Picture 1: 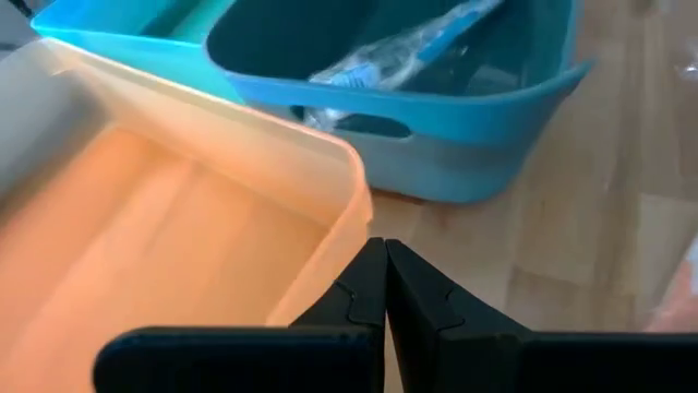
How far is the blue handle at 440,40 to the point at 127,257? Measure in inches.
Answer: About 8 in apart.
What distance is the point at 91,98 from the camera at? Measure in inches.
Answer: It's roughly 10 in from the lens.
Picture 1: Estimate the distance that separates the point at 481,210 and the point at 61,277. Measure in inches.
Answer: Estimated: 9 in.
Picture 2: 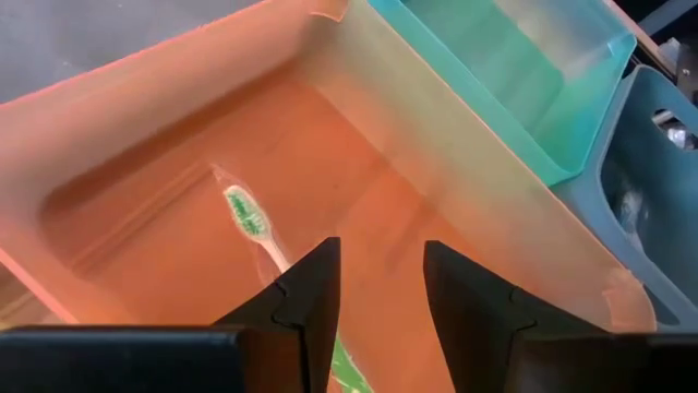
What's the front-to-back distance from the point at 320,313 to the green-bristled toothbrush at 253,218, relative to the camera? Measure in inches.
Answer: by 5 in
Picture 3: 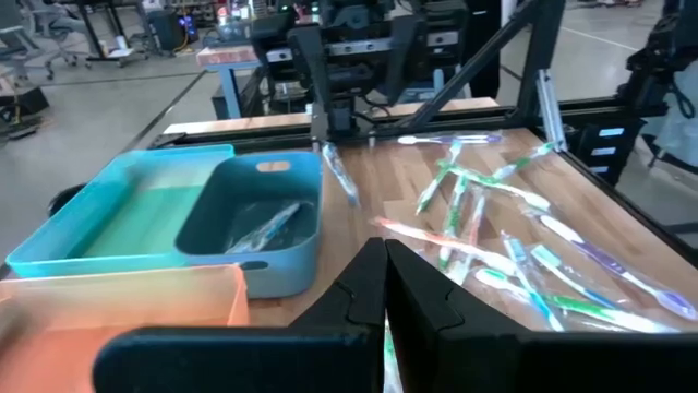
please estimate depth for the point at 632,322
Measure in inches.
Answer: About 13 in.
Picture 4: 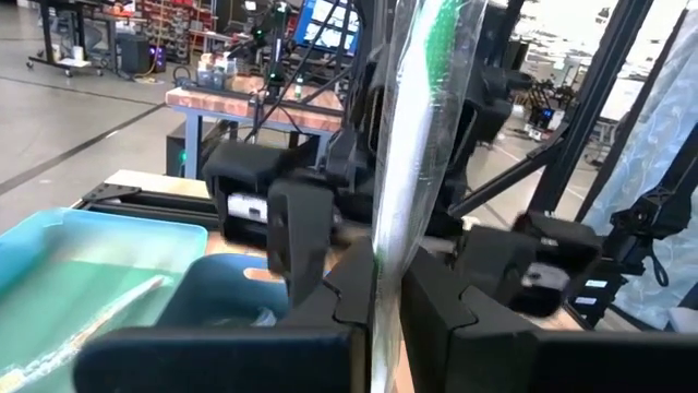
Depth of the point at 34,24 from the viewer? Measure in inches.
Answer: It's roughly 196 in from the lens.
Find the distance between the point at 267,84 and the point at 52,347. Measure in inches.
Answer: Best guess: 59 in.
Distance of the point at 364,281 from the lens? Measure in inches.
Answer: It's about 3 in away.
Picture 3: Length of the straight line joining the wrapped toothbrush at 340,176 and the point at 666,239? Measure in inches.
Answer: Just about 17 in.
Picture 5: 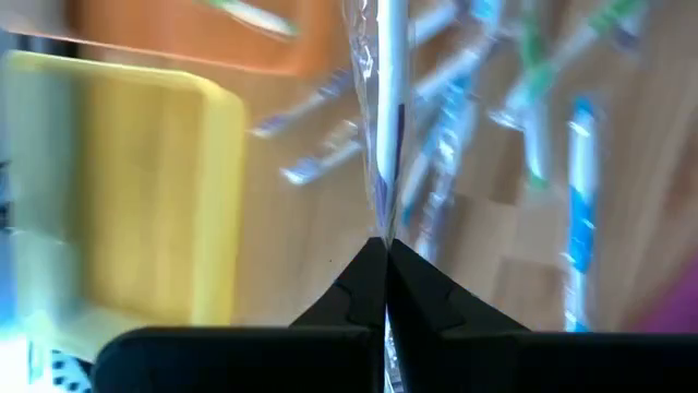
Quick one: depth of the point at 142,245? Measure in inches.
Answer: The camera is 14 in from the point at 142,245.
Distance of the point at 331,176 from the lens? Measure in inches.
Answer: It's roughly 11 in from the lens.
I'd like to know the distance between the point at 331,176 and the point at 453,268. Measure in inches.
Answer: Just about 5 in.
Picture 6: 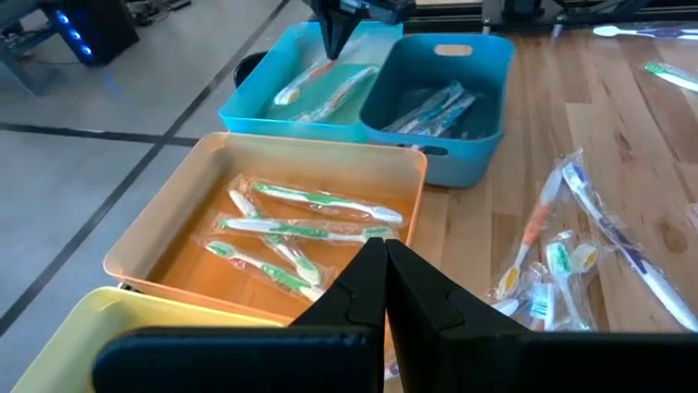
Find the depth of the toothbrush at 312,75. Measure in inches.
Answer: It's about 22 in away.
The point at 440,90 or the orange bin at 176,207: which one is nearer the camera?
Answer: The orange bin at 176,207, it seems.
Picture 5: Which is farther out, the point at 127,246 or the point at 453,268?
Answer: The point at 127,246, by depth.
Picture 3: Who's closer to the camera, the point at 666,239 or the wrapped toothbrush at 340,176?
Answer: The nearer one is the point at 666,239.
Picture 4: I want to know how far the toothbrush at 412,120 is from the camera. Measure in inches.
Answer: About 3 in from the camera.
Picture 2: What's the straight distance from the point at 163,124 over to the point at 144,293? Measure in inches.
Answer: 3 in
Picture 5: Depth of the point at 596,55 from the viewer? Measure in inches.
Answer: Roughly 9 in.
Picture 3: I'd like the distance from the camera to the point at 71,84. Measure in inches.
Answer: Roughly 179 in.
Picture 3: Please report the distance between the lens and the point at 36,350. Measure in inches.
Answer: It's 14 in away.
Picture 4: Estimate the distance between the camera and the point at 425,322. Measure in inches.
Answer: Its depth is about 3 in.
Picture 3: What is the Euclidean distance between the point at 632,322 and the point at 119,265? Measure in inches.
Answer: approx 19 in
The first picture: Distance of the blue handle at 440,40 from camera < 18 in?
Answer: Yes.
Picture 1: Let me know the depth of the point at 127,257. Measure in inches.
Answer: About 8 in from the camera.
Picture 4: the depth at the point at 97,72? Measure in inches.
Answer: 205 in from the camera.
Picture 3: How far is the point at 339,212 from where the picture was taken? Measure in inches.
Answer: Roughly 20 in.
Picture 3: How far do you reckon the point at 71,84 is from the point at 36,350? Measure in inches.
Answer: I'd say 220 in.
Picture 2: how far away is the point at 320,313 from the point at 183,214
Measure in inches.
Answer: Around 5 in, point to point.
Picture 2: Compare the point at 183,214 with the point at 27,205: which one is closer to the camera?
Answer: The point at 27,205, I think.
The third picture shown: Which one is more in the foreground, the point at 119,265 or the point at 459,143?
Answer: The point at 119,265, I think.
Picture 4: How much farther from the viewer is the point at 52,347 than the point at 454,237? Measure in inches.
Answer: Looks like 6 in.
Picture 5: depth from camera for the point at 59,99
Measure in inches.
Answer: The depth is 12 in.
